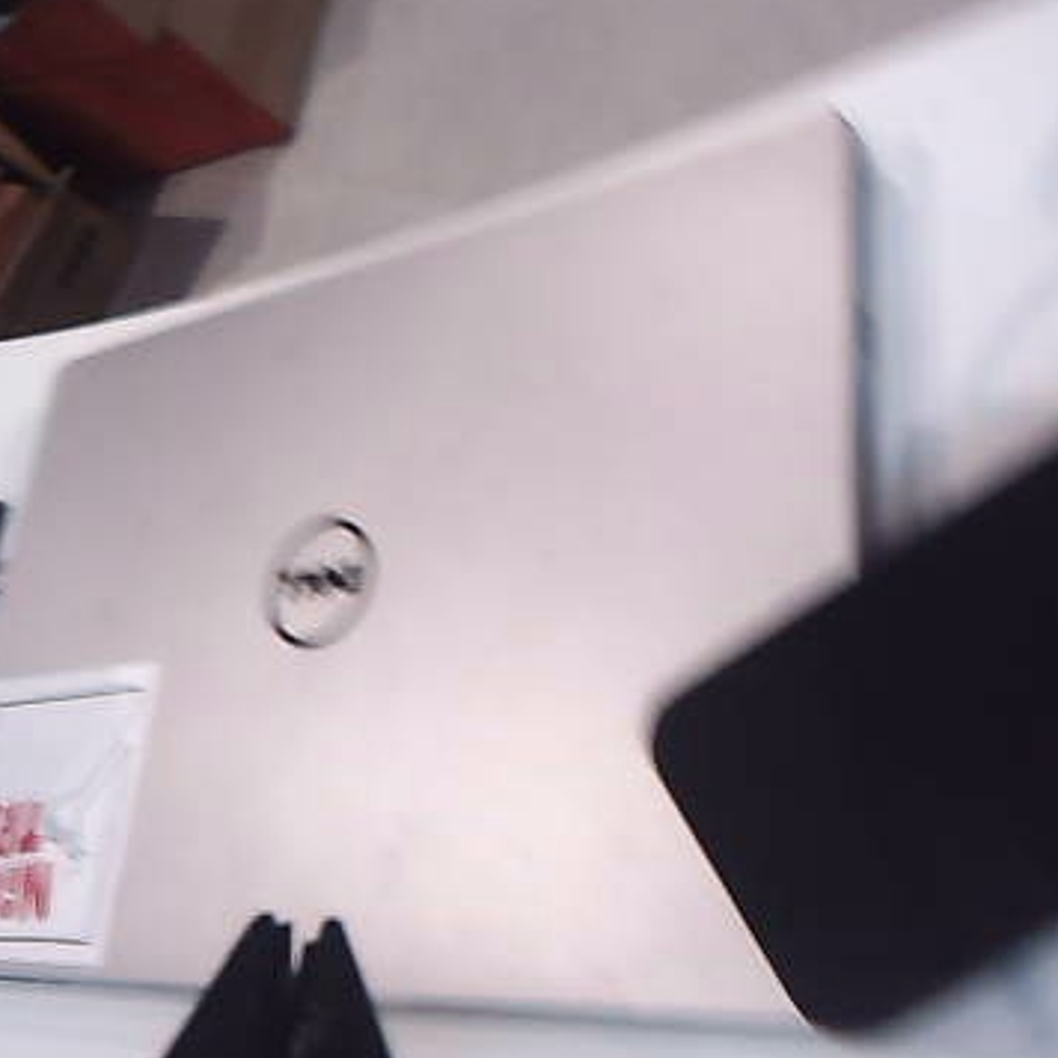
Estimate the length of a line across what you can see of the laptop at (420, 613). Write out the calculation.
Actual span: about 23.0 cm
Edges: (399, 1003), (443, 223)
Span in the image = sqrt((443 - 399)^2 + (1003 - 223)^2) = 781 px
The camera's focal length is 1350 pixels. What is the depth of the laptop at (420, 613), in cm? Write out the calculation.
Depth = focal length * actual span / span in the image = 1350 * 23.0 / 781 = 39.8 cm
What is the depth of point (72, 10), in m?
1.585
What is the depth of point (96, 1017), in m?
0.411
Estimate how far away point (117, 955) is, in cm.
39.2
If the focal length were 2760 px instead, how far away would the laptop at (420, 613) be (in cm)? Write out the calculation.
Depth = focal length * actual span / span in the image = 2760 * 23.0 / 781 = 81.3 cm
